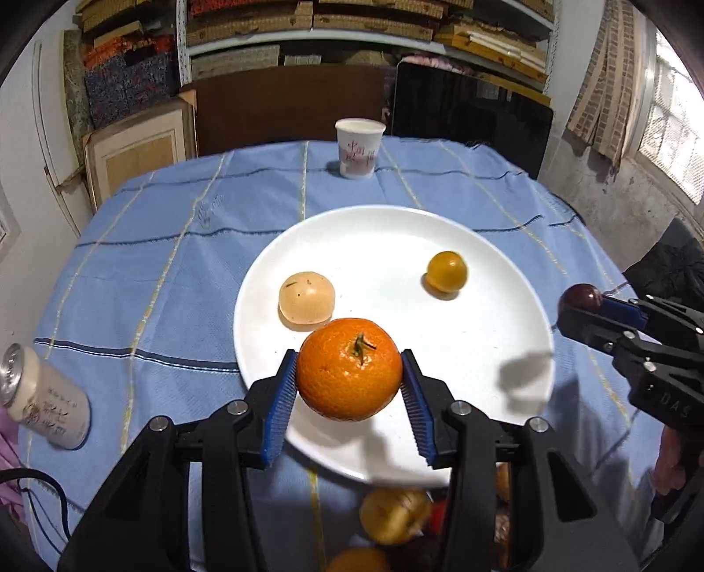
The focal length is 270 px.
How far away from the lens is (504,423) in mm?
68

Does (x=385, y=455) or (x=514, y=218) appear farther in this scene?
(x=514, y=218)

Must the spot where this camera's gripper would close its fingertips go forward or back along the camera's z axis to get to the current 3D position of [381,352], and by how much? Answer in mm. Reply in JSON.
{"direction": "back", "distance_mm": 25}

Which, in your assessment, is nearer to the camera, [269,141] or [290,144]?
[290,144]

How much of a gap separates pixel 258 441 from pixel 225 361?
0.145 m

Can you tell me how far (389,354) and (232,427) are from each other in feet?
0.217

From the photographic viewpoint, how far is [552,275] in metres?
0.263

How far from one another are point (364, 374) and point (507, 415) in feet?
0.441

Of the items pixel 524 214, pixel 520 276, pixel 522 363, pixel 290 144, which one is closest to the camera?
pixel 522 363

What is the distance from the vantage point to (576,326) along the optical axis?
11.1 cm

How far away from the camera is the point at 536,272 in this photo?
0.899 feet

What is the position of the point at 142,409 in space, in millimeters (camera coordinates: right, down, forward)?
(-160, 93, 150)

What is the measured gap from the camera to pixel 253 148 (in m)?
0.449

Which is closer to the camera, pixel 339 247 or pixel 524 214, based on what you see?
pixel 339 247

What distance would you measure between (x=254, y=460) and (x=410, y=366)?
6.9 centimetres

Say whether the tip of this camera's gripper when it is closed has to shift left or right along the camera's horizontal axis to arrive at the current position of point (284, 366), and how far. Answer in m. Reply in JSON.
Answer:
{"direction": "left", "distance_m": 0.025}

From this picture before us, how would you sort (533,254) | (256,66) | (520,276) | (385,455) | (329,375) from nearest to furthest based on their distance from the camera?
1. (329,375)
2. (385,455)
3. (520,276)
4. (533,254)
5. (256,66)

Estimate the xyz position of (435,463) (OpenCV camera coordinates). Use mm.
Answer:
(24, 48, 61)

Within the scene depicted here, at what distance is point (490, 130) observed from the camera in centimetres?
105.4

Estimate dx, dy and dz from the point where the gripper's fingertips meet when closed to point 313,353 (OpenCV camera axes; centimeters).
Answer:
(-1.4, -0.9, -2.4)

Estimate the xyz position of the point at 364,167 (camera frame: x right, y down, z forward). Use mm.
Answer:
(24, -182, 373)

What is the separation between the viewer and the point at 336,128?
33.9 centimetres

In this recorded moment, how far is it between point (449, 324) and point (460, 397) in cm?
6.6

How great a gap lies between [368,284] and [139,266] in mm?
261

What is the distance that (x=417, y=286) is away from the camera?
0.243 m

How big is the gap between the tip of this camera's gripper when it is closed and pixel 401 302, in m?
0.113

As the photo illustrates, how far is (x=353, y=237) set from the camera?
265mm
